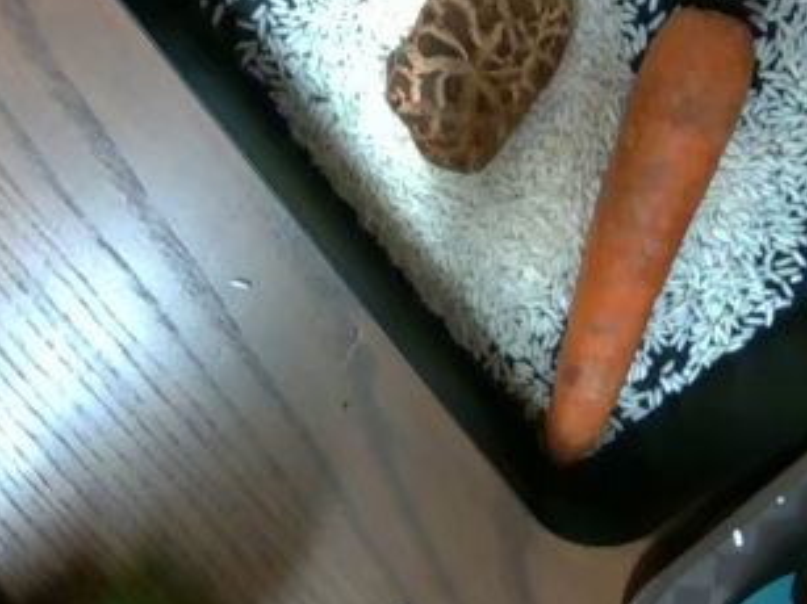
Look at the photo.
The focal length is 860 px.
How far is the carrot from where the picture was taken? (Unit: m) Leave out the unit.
0.215
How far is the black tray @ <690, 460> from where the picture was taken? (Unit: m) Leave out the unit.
0.250
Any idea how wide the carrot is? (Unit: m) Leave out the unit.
0.024
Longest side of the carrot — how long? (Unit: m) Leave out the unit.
0.130
